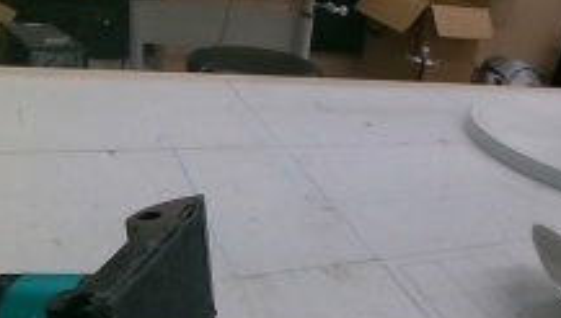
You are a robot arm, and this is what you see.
depth of the spot at pixel (133, 37): 2.036 m
the spot at pixel (3, 81) camera distance: 0.403 m
the spot at pixel (244, 112) camera range: 0.402 m
measured distance the spot at pixel (208, 177) to the spot at pixel (133, 37): 1.840 m
the spot at pixel (6, 197) distance from lens: 0.264 m
the spot at pixel (301, 164) → the spot at pixel (3, 81) length: 0.213 m
depth to the spot at pixel (32, 3): 2.538 m
lens-to-spot at pixel (301, 164) distance: 0.332 m
